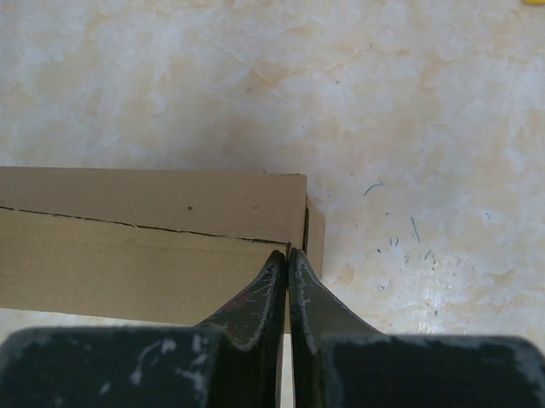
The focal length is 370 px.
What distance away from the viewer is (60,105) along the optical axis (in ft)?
1.33

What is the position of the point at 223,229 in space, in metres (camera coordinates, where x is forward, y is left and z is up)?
(0.168, 0.022, -0.011)

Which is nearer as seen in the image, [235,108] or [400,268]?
[400,268]

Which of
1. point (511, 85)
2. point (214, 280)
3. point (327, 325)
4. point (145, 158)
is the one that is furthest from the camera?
point (145, 158)

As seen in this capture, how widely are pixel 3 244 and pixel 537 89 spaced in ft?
1.37

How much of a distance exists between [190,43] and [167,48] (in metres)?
0.03

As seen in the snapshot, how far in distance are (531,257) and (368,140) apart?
0.18 meters

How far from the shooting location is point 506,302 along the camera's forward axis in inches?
12.46

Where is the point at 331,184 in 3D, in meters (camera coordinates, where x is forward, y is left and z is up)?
(0.350, -0.057, 0.019)

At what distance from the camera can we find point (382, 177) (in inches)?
13.45

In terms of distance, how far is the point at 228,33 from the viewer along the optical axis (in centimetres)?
37.6

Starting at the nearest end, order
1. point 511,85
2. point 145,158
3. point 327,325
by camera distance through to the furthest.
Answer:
1. point 327,325
2. point 511,85
3. point 145,158

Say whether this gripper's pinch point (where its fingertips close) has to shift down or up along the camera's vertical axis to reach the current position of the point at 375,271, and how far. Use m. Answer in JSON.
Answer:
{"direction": "down", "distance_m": 0.042}

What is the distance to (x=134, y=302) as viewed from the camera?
7.17 inches

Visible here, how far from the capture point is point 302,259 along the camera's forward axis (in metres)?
0.13

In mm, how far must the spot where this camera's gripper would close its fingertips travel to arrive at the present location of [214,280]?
43

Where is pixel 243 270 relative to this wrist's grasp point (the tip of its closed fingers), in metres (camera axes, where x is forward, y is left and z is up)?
(0.019, 0.019, -0.009)

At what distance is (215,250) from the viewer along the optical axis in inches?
6.70

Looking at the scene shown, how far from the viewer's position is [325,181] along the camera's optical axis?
1.153ft

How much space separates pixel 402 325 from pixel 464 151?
0.561 feet

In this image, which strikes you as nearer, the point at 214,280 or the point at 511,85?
the point at 214,280

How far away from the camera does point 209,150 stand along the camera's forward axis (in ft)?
1.23

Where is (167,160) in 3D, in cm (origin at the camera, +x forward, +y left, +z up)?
(38.2, 10.6, 4.4)

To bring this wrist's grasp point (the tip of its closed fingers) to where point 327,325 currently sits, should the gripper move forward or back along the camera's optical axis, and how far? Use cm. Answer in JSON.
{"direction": "back", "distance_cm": 7.3}

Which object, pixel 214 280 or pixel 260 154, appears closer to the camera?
pixel 214 280

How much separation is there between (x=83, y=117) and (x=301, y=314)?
1.300ft

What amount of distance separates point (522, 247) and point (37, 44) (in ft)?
1.76
